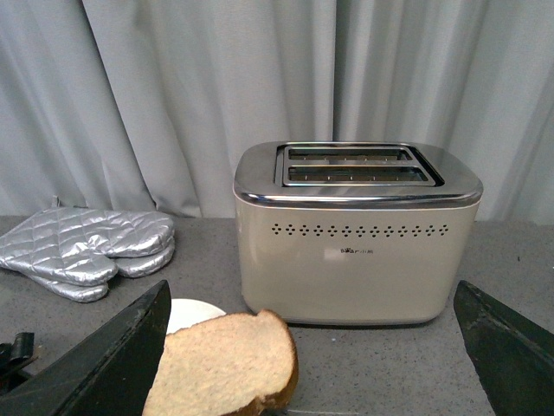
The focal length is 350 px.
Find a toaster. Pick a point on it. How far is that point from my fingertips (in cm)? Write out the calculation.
Where the fingertips would meet: at (304, 289), depth ≈ 10.0 cm
Toaster: at (355, 235), depth ≈ 33.3 cm
Ahead = object depth - fingertip depth = 33.3 - 10.0 = 23.3 cm
Right of the fingertips ≈ 6.7 cm
Down from the fingertips ≈ 0.0 cm
Distance = sqrt(ahead^2 + right^2 + down^2) = sqrt(23.3^2 + 6.7^2 + 0.0^2) = 24.2 cm
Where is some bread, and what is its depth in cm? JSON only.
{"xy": [226, 368], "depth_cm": 29.2}
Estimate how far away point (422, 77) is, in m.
0.52
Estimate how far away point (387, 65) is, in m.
0.53
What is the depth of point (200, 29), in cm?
49.1
